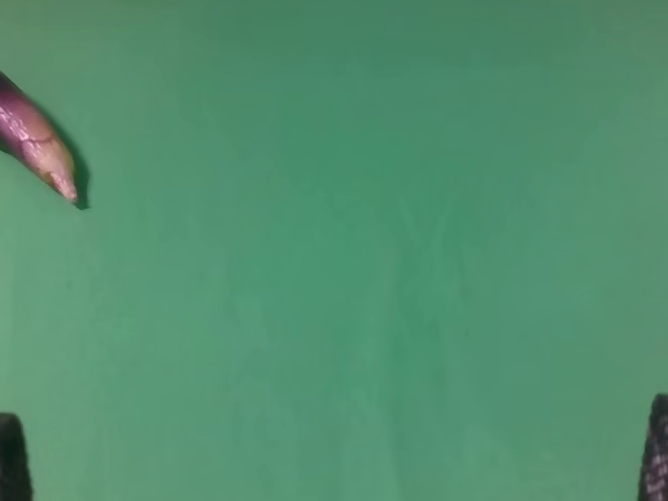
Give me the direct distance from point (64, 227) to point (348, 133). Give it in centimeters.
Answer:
18.9
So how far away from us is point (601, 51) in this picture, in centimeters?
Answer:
55.1
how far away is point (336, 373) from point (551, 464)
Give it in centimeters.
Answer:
11.0
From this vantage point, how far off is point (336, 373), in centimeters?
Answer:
40.3
